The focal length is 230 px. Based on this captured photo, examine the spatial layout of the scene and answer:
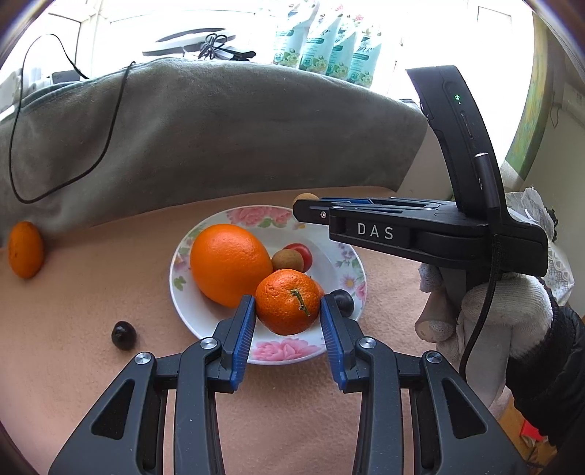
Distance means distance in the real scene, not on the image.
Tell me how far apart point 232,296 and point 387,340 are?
0.488ft

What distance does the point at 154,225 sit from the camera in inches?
9.34

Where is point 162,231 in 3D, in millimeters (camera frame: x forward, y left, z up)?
(235, 149, 14)

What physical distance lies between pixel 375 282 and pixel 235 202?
0.20 meters

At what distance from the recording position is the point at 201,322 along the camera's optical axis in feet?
0.50

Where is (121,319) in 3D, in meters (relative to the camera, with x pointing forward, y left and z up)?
(0.154, 0.152, -0.070)

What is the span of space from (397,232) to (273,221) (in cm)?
18.1

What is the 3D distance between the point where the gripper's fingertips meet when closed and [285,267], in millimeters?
59

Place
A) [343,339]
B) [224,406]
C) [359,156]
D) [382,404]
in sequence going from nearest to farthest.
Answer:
[382,404], [343,339], [224,406], [359,156]

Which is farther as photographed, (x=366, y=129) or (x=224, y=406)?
(x=366, y=129)

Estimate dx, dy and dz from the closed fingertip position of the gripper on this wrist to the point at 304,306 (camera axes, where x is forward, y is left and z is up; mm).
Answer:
(-22, -8, 3)

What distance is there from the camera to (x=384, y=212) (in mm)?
98

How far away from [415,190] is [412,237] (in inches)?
20.04

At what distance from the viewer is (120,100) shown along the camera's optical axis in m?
0.14

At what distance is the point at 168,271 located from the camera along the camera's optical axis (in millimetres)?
204

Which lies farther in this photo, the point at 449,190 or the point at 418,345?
the point at 449,190

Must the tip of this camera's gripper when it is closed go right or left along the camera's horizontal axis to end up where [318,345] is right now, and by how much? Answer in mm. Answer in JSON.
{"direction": "right", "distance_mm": 22}

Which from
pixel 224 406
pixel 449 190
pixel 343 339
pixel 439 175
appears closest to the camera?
pixel 343 339

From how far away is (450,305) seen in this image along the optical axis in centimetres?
10.3

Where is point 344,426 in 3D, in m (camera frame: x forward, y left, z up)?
(0.124, -0.042, -0.138)

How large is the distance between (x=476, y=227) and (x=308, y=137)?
25.4cm

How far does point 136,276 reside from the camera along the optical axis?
0.19m

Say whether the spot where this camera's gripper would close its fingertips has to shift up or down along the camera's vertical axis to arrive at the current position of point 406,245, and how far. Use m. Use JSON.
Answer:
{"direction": "up", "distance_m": 0.034}

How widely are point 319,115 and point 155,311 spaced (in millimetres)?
292

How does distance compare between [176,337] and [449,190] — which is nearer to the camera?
[176,337]

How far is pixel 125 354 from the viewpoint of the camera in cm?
13.4

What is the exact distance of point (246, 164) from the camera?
26.6cm
